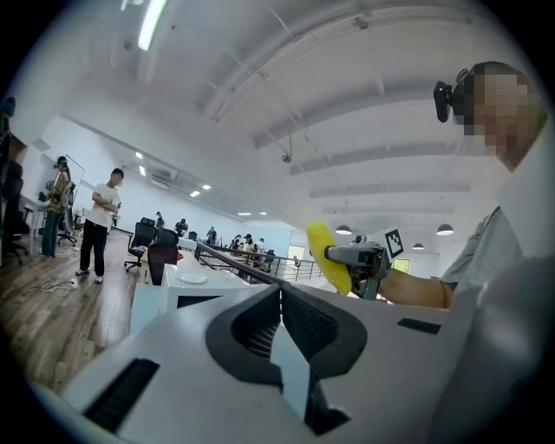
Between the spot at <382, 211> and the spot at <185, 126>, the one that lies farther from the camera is the spot at <382, 211>.
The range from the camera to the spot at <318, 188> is 14.4 feet.
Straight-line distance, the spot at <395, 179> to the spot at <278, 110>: 11.8 feet.
